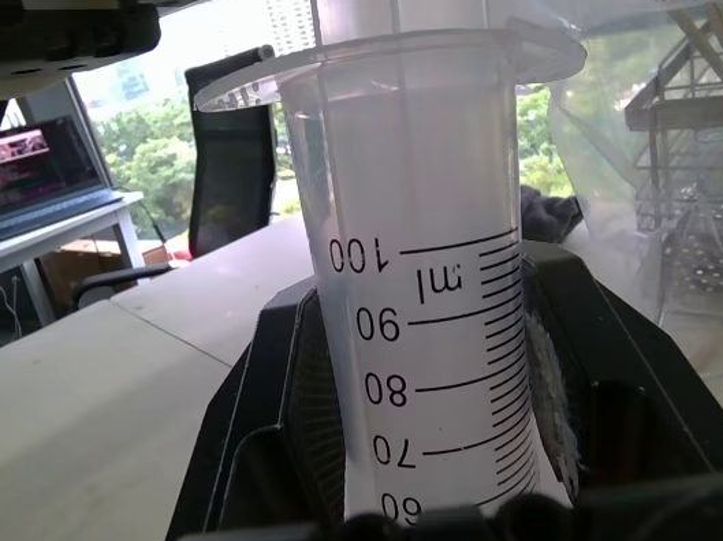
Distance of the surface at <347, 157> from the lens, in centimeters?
7.6 cm.

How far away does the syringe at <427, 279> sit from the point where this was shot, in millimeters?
77 mm.

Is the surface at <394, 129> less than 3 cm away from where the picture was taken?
No.

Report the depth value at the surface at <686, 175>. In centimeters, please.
25.6 cm.

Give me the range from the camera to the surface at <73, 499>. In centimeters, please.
27.9 cm.

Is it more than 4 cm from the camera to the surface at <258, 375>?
Yes.

